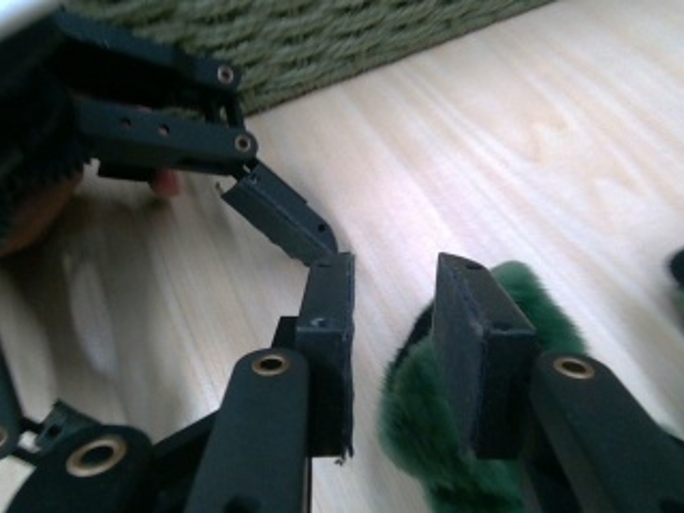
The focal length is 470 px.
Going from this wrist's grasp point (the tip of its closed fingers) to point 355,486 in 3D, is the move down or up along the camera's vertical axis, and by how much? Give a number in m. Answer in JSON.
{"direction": "down", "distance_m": 0.061}

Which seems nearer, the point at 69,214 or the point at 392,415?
the point at 392,415

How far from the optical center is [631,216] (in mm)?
171

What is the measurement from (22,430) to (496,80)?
0.218 m

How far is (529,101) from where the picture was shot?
0.205 m

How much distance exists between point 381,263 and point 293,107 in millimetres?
93

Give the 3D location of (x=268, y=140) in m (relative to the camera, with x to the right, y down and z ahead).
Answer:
(-0.033, -0.052, 0.209)

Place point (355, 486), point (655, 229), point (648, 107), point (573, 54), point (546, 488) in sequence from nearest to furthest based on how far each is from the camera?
point (546, 488) → point (355, 486) → point (655, 229) → point (648, 107) → point (573, 54)

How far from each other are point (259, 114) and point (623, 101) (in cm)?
16.2

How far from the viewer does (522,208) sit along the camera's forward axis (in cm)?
17.7

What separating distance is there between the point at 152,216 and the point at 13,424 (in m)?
0.105

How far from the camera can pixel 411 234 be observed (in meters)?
0.177

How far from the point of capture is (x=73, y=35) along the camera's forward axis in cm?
12.0

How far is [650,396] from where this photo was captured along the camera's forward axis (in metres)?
0.139

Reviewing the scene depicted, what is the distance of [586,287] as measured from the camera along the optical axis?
15.9 centimetres

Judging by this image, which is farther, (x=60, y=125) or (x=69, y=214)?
(x=69, y=214)

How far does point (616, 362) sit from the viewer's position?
145 millimetres

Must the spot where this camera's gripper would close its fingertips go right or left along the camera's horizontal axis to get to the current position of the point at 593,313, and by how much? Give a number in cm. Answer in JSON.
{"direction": "right", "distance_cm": 7.4}

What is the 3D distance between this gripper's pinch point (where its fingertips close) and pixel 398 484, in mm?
64

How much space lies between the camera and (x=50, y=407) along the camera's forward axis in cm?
15.7

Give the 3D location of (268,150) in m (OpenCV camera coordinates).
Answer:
(-0.033, -0.047, 0.206)

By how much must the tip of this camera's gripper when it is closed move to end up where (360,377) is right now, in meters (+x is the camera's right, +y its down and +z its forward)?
(-0.004, 0.033, 0.039)

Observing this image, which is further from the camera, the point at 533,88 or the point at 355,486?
the point at 533,88

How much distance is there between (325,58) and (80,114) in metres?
0.117

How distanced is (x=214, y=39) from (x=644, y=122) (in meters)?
0.179

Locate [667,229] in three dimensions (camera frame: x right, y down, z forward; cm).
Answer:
(11.9, -1.0, 16.6)

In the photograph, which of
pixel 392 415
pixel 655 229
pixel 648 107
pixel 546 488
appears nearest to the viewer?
pixel 546 488
